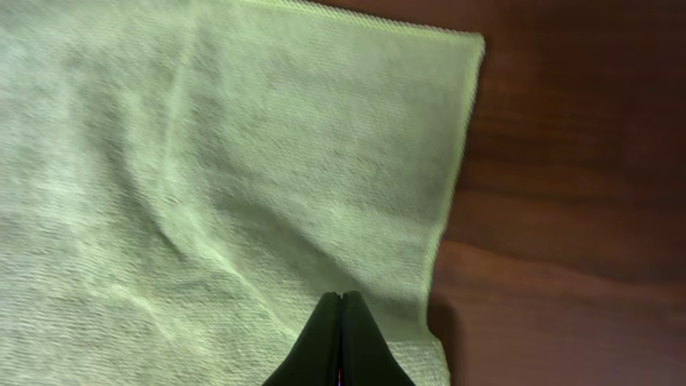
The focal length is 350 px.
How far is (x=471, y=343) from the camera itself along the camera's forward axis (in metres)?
0.167

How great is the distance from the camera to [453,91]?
0.167 metres

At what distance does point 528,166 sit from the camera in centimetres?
16.9

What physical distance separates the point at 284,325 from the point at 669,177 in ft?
0.649

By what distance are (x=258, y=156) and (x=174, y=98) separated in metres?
0.055

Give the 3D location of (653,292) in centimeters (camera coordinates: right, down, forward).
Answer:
(14.8, 4.8, 16.3)

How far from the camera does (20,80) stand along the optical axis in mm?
188

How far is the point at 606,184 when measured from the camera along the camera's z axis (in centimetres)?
16.7

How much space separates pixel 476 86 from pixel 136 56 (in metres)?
0.178

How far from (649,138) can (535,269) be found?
0.084 metres

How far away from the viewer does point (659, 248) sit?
0.164m

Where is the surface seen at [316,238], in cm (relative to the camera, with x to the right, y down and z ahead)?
(-1.1, 2.3, 16.9)

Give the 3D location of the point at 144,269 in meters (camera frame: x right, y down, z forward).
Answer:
(-0.098, 0.039, 0.173)

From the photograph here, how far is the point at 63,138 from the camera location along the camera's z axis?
182 millimetres

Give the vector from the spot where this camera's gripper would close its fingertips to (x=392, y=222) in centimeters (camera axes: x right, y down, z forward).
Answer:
(2.6, -2.0, 7.2)

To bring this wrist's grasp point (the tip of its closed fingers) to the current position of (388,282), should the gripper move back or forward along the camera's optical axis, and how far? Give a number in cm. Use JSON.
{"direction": "forward", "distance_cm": 7.0}

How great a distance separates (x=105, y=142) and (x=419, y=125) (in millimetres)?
161

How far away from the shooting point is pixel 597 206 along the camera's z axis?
6.56 inches

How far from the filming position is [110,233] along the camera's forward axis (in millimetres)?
176

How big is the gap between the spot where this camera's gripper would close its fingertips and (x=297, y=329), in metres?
0.080

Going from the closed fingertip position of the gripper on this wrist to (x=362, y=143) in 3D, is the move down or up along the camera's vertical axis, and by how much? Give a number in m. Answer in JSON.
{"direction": "up", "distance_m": 0.058}

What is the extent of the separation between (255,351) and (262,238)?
0.054m
